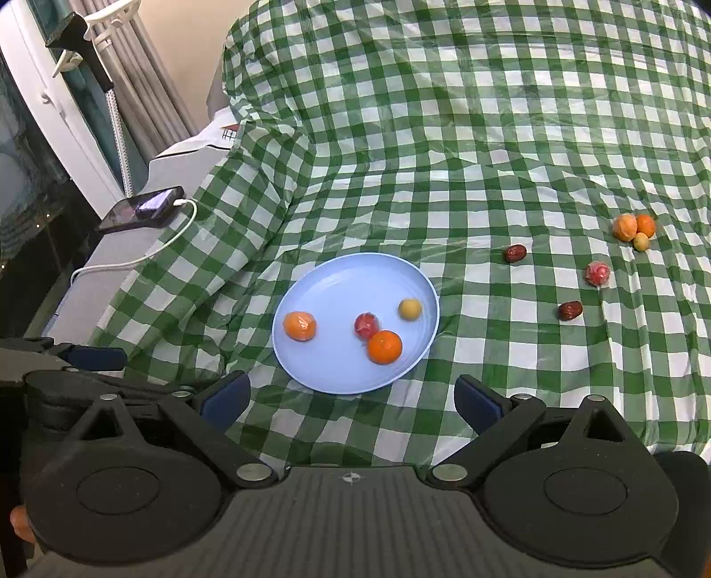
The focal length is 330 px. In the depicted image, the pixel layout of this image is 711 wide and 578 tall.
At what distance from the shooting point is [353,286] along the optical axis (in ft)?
1.428

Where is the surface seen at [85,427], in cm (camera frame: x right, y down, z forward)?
(-7.0, 3.4, 6.0)

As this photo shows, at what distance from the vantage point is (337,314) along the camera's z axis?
0.415 metres

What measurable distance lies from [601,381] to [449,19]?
2.112 ft

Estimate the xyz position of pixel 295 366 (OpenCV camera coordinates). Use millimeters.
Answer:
(-67, 80, 373)

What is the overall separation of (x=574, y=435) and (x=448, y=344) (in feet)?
0.983

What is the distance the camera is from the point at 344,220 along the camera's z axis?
54.1 centimetres

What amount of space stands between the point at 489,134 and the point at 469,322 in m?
0.393

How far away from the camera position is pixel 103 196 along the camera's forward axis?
35.35 inches

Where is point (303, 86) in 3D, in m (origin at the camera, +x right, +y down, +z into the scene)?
(-0.103, -0.438, 0.589)

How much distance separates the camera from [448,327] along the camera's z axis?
368mm

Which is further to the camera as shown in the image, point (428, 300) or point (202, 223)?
point (202, 223)

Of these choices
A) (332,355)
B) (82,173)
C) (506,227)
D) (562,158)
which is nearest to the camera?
(332,355)

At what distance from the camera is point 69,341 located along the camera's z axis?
293 millimetres

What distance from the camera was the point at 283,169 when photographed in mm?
606

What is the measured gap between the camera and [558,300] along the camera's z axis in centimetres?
34.8

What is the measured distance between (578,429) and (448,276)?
14.27 inches

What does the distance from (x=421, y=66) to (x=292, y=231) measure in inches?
15.88

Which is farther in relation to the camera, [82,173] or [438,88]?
[82,173]

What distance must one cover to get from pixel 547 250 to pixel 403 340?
0.788 ft

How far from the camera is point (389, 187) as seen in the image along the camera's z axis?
0.567m

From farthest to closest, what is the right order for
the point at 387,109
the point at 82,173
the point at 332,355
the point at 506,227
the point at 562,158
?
the point at 82,173, the point at 387,109, the point at 562,158, the point at 506,227, the point at 332,355

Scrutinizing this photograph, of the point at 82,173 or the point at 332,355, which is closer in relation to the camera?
the point at 332,355
